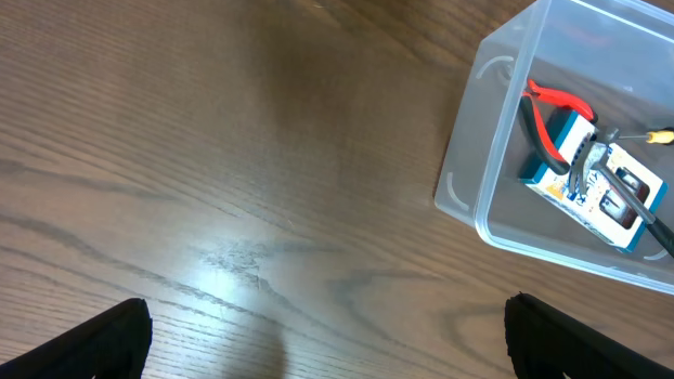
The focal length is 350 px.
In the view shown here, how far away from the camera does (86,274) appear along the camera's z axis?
11.05 inches

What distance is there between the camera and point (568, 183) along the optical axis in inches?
12.48

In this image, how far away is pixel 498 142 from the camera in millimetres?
231

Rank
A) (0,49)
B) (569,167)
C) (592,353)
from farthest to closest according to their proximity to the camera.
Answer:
(569,167), (0,49), (592,353)

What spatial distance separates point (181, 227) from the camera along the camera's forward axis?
0.950ft

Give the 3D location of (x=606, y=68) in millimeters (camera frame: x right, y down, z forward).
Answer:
(251, -113, 322)

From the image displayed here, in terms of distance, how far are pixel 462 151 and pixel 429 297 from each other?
0.465 feet

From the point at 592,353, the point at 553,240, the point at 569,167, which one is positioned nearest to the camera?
the point at 592,353

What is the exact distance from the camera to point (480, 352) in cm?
34.9

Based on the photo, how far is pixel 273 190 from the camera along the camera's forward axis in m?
0.30

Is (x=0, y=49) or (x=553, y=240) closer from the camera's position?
(x=0, y=49)

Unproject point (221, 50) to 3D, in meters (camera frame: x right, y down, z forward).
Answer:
(-0.093, -0.112, 0.281)

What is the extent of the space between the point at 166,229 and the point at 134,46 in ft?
0.48

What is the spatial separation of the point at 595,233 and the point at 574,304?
0.08 meters

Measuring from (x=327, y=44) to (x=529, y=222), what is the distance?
255 mm

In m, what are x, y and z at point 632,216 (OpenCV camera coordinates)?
(0.283, 0.025, 0.332)

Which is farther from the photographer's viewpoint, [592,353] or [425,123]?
[425,123]

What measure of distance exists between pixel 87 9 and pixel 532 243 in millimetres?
427

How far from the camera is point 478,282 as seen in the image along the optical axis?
34.1 centimetres

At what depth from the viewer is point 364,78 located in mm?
303

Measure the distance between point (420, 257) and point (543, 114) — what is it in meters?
0.18

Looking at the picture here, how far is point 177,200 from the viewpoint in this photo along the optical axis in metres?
0.29

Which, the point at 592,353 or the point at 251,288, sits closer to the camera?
the point at 592,353
